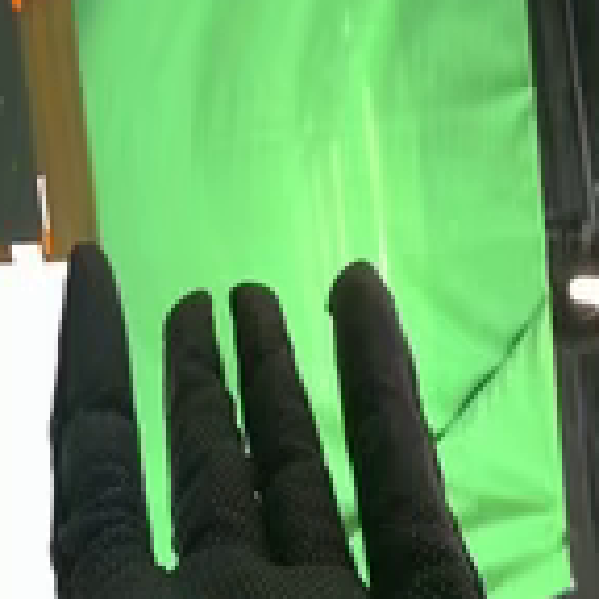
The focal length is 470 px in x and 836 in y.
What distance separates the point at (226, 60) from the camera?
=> Around 1.21 metres
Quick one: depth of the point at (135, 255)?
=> Around 1.20 metres
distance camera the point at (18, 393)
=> Around 0.29 metres
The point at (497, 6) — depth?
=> Around 1.23 metres
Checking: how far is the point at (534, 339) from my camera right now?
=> Around 1.23 metres
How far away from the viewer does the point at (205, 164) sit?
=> Around 1.20 metres
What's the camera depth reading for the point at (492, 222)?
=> Around 1.21 metres
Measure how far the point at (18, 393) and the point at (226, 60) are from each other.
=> Around 1.00 metres
